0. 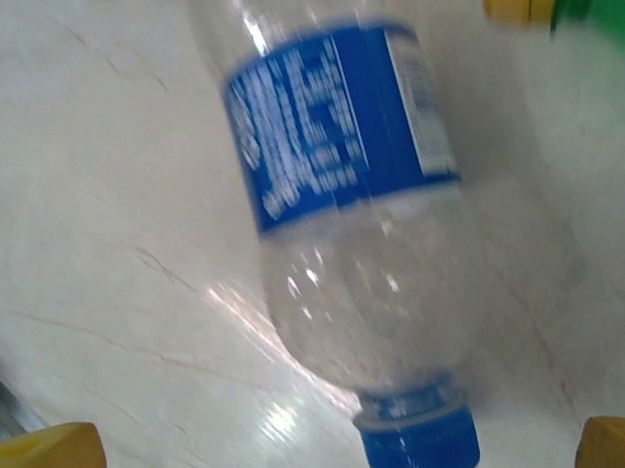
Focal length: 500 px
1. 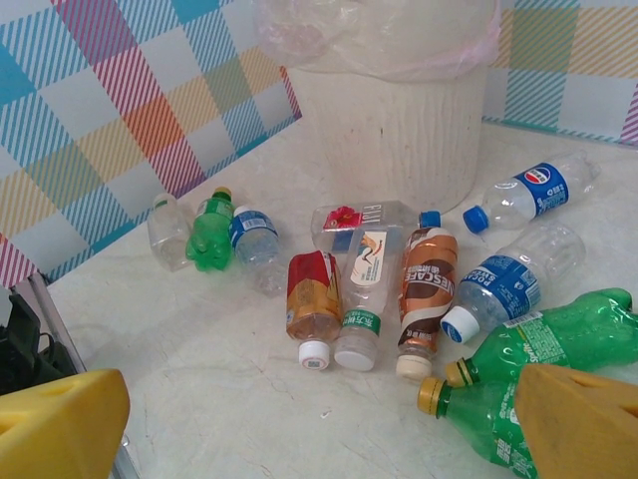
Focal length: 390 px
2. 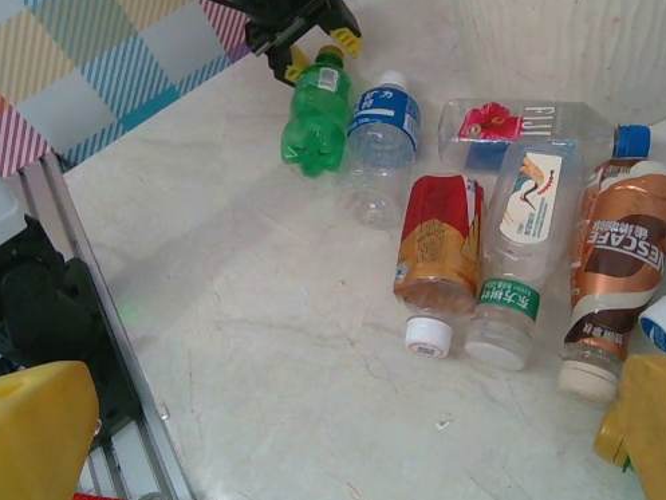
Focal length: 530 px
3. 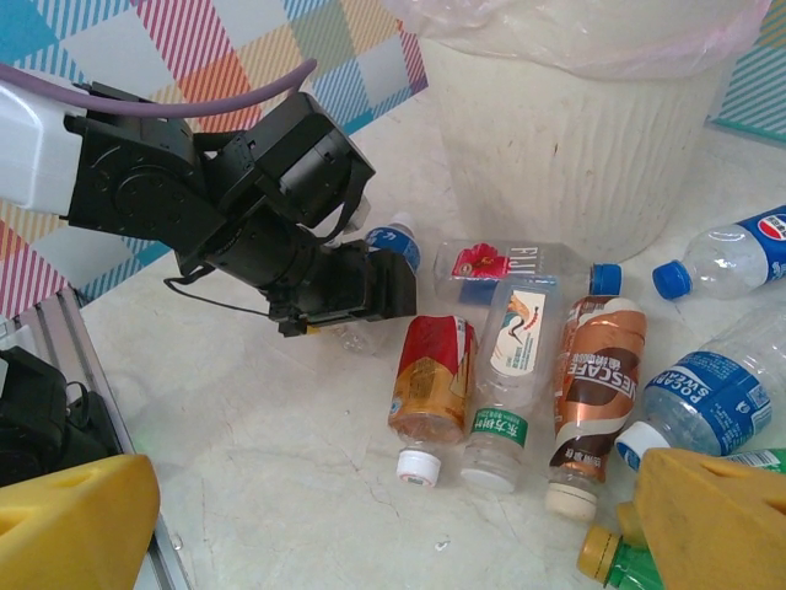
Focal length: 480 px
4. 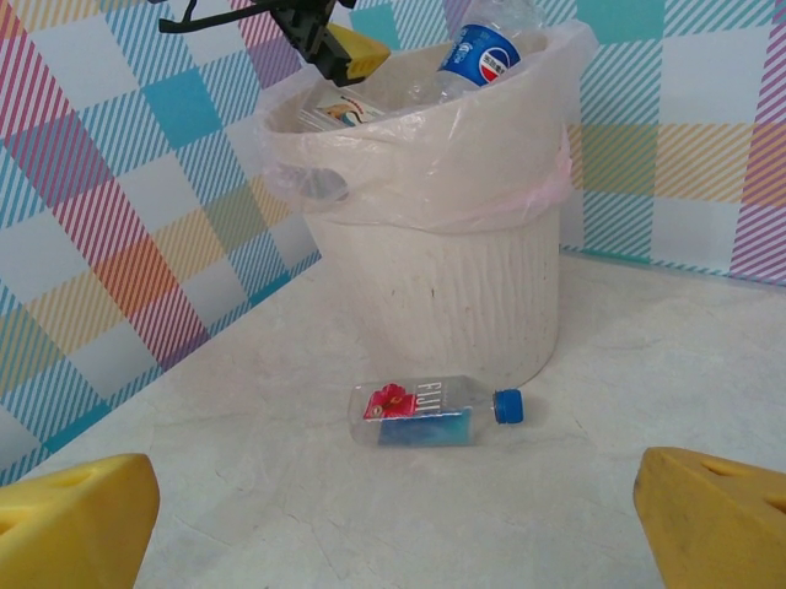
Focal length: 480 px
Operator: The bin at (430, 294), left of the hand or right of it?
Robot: Right
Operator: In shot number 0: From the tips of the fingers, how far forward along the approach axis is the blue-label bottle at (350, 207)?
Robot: About 3.8 centimetres
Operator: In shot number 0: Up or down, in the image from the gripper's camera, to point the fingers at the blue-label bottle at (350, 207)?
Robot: Up
